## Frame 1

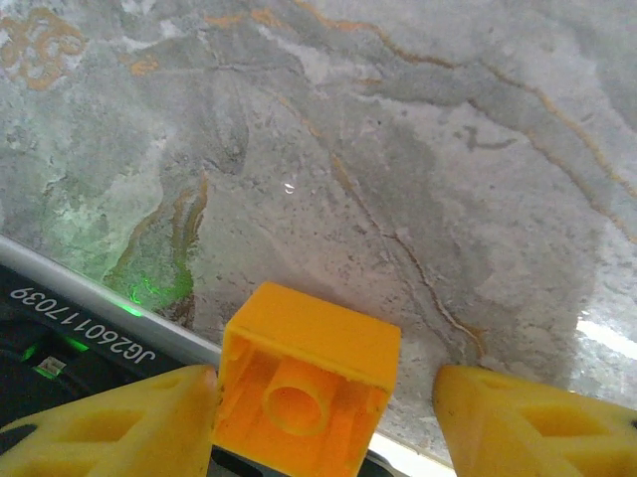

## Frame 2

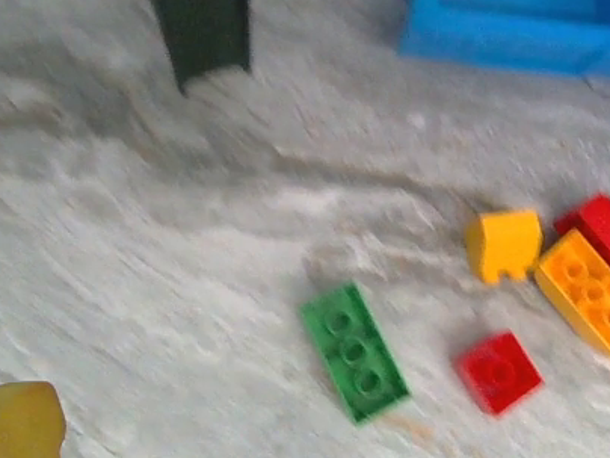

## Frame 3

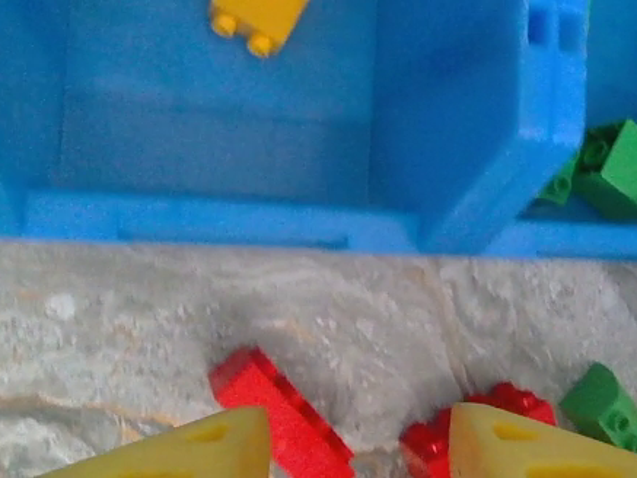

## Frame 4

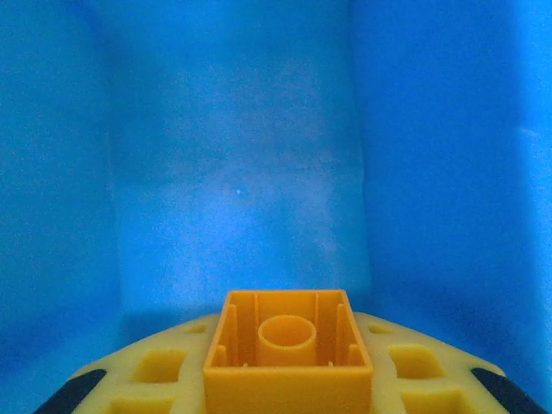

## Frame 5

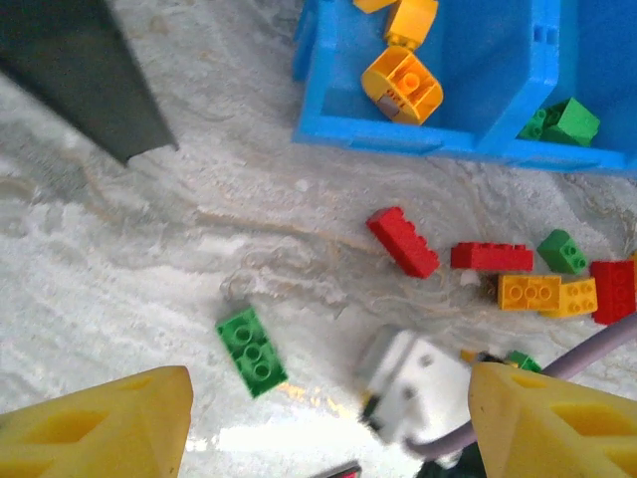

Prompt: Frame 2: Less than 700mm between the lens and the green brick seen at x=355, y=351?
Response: yep

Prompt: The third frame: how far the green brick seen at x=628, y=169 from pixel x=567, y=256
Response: 58mm

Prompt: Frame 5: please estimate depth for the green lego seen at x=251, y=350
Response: 302mm

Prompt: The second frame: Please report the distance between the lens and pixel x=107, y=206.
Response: 325mm

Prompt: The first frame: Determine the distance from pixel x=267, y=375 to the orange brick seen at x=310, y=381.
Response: 17mm

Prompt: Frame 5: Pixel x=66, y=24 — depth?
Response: 131mm

